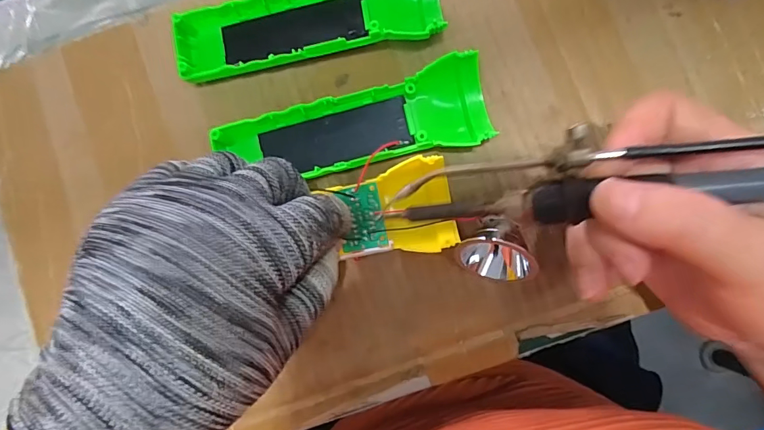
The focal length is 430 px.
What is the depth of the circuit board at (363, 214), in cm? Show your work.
Opposite edges: (352, 187), (366, 254)
Actual size ≈ 3.8 cm
Apparent size = √((366 - 352)² + (254 - 187)²) = 68 px
Depth = focal length × actual size / apparent size = 430 × 3.8 / 68 = 24.0 cm
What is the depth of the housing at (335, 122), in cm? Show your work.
Opposite edges: (211, 147), (481, 82)
Actual size ≈ 16.4 cm
Apparent size = √((481 - 211)² + (147 - 82)²) = 278 px
Depth = focal length × actual size / apparent size = 430 × 16.4 / 278 = 25.4 cm
